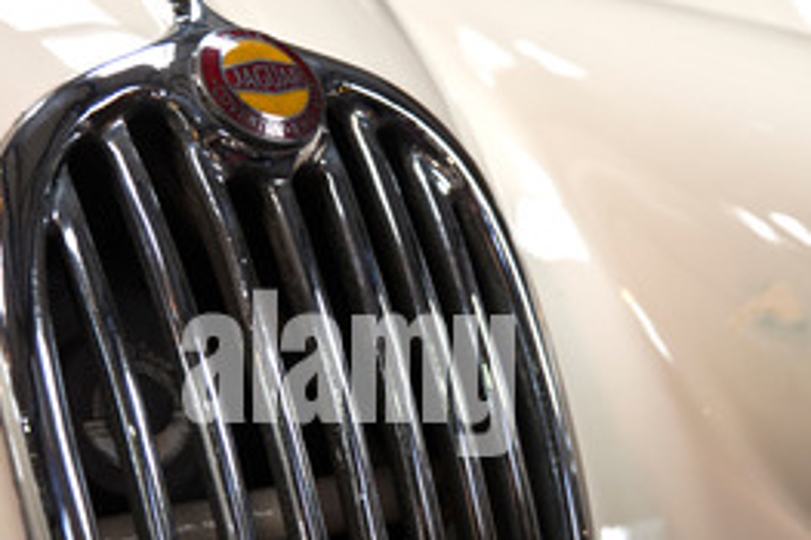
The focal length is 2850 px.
What is the longest dimension of the round enamel badge at [260, 87] in cm?
6.0
